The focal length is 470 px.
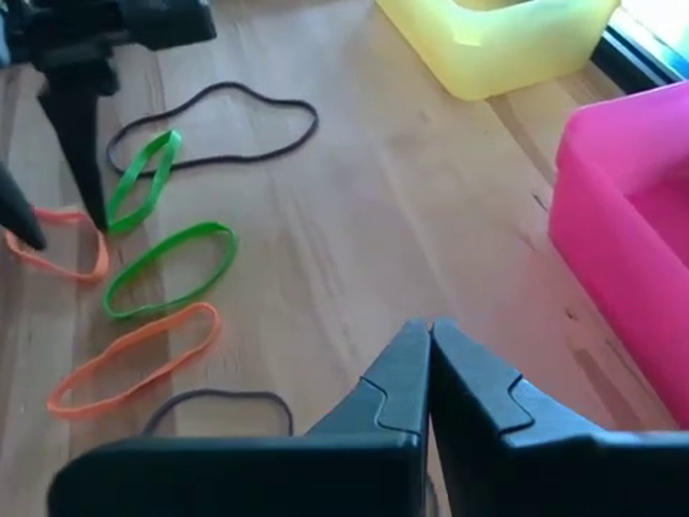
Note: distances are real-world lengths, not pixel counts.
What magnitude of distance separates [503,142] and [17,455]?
0.962 feet

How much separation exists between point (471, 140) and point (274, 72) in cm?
15.6

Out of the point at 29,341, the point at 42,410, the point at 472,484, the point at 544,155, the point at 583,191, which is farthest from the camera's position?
the point at 544,155

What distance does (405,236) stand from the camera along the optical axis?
9.95 inches

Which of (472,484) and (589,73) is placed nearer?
(472,484)

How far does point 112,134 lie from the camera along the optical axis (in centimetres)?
32.2

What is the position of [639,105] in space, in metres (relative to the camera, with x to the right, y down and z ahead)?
(0.139, -0.072, 0.206)

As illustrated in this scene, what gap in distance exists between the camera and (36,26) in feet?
0.64

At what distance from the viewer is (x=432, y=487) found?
0.18m

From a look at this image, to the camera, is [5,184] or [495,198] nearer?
[5,184]

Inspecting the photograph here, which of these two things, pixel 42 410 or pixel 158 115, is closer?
pixel 42 410

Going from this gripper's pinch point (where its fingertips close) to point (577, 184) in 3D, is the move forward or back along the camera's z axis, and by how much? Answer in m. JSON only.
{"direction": "forward", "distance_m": 0.089}

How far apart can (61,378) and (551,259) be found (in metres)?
0.24

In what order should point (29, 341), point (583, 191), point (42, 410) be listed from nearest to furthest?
point (583, 191) → point (42, 410) → point (29, 341)

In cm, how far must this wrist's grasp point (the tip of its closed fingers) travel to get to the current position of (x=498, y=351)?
11.7

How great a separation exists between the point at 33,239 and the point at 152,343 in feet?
0.24

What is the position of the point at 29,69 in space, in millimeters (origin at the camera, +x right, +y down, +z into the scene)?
(-237, -143, 374)

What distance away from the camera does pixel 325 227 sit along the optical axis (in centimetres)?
26.1

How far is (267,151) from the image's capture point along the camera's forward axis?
30.0 centimetres

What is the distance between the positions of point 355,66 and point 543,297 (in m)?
0.22

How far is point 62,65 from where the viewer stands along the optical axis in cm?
19.8

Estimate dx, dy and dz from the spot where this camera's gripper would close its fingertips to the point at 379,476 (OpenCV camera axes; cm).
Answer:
(-1.8, -0.2, -7.3)

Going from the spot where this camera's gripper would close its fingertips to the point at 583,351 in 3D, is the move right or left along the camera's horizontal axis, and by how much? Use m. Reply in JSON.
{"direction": "right", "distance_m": 0.090}

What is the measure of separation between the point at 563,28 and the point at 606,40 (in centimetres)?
5.5

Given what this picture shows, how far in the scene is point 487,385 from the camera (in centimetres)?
7.0

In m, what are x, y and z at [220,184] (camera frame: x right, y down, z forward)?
(-0.073, -0.044, 0.287)

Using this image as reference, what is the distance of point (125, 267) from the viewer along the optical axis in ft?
0.84
